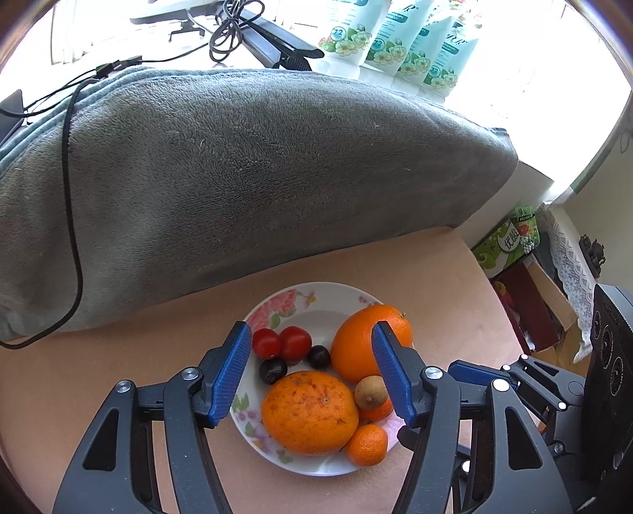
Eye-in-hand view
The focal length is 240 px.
In this image, the depth of the point at (225, 275) is roughly 169 mm.
In this image, the depth of the point at (455, 178) is roughly 185 mm.
In this image, the depth of the point at (207, 344) is roughly 166 mm.
In this image, the depth of the point at (250, 134) is roughly 86 mm.
In this image, the depth of the point at (295, 169) is roughly 111 mm.
In this image, the depth of the point at (215, 382) is roughly 70 mm.
From the point at (420, 261) to the point at (455, 178) it is 106 mm.
